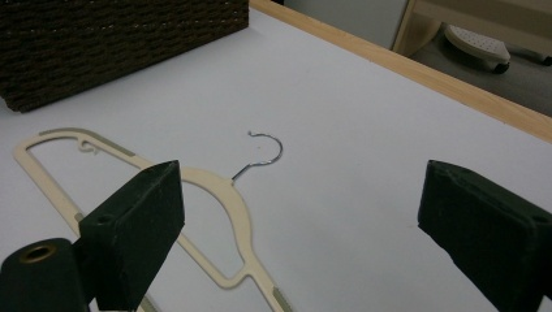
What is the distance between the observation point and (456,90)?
43.6 cm

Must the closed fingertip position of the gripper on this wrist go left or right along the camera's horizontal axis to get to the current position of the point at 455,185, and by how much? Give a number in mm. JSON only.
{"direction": "right", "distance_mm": 43}

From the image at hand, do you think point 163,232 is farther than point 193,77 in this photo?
No

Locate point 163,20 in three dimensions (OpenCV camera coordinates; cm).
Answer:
(-15.8, -19.2, 39.7)

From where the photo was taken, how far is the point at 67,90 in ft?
1.169

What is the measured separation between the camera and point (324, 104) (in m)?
0.373

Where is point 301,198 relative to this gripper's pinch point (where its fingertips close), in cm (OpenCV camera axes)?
(1.6, 3.5, 16.3)

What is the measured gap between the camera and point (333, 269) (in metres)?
0.230

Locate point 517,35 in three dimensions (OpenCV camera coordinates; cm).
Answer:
(94.2, -46.8, 109.5)

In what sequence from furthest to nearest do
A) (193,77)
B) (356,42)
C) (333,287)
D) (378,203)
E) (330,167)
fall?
1. (356,42)
2. (193,77)
3. (330,167)
4. (378,203)
5. (333,287)

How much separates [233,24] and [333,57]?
0.603ft

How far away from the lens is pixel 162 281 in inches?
8.66

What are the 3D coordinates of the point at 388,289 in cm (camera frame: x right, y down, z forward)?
(8.9, 10.5, 22.1)

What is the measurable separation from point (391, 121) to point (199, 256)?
0.889 ft

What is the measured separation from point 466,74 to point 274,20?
144.7 cm

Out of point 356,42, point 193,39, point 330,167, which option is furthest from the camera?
point 356,42

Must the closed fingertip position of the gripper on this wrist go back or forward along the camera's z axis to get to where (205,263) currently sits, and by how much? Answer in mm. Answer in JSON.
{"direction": "forward", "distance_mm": 117}

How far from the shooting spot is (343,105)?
37.2 centimetres

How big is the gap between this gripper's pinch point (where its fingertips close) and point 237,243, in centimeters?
15.2

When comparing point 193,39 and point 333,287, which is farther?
point 193,39

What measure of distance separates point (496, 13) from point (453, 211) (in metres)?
1.435

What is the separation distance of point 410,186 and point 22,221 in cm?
36.5

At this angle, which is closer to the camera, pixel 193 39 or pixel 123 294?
pixel 123 294

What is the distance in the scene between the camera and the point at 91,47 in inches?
13.87

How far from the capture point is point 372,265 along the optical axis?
0.233m

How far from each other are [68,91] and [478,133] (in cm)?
51.5

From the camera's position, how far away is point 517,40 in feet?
3.622
